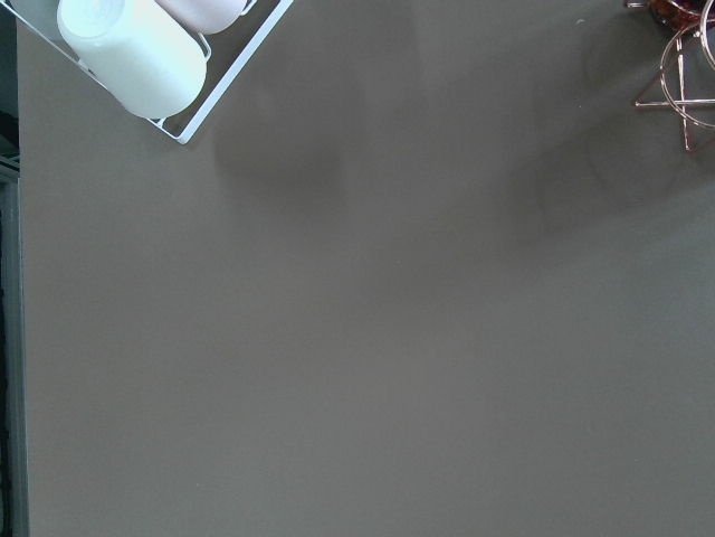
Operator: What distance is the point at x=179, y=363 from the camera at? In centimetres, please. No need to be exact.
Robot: The depth is 50 centimetres.
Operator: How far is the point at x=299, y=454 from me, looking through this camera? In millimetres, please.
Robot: The camera is 466 millimetres from the point at x=299, y=454.
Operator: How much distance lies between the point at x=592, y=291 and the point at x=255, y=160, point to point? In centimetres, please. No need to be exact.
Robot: Roughly 34 centimetres.
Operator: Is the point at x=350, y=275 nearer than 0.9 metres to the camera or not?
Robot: Yes.
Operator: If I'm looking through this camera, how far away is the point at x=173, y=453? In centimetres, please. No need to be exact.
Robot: The depth is 48 centimetres.
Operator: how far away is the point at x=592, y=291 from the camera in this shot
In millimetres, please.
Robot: Depth: 461 millimetres.
